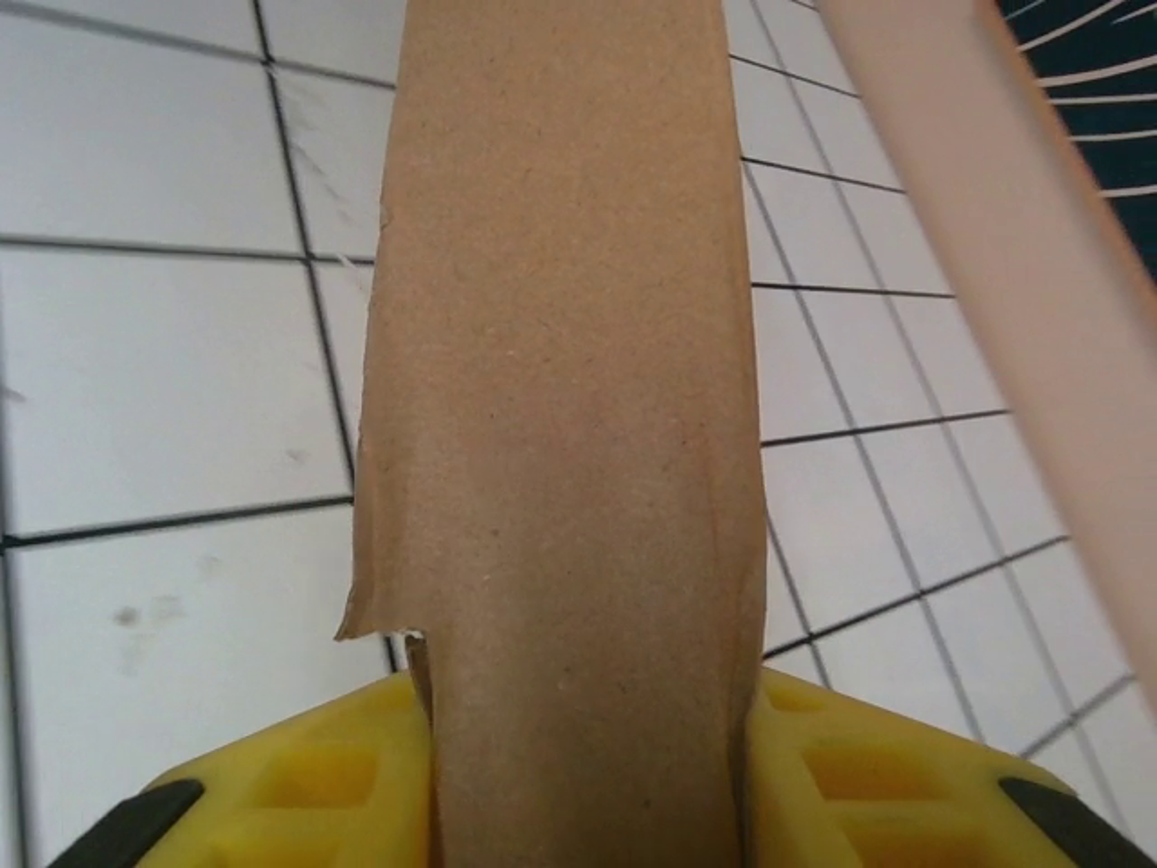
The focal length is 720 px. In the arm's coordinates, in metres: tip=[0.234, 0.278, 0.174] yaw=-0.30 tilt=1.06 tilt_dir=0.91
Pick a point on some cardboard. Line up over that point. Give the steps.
Cardboard: at (561, 505)
Spot straight below the gripper: (593, 705)
Offset right in the picture ≈ -0.014 m
Offset up in the picture ≈ 0.019 m
Picture right, in the arm's axes = (cos(yaw), sin(yaw)) = (cos(-0.30), sin(-0.30)) = (0.955, -0.296)
Picture up, in the arm's axes = (-sin(yaw), cos(yaw)) = (0.296, 0.955)
Move = offset right × picture right + offset up × picture up = -0.014 × (0.955, -0.296) + 0.019 × (0.296, 0.955) = (-0.008, 0.022) m
Target = tip + move = (0.234, 0.278) + (-0.008, 0.022) = (0.226, 0.300) m
Distance to move = √((-0.008)² + 0.022²) = 0.023 m
Lined up before moving (within 0.02 m)? 0.023 ≥ 0.02, so no
